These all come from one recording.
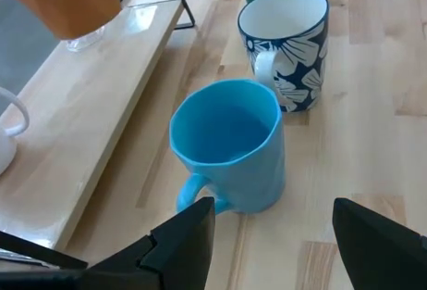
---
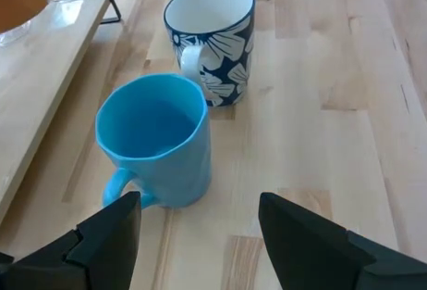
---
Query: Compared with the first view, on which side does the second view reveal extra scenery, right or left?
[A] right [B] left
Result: A
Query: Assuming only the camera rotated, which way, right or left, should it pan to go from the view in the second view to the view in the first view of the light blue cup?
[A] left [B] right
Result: A
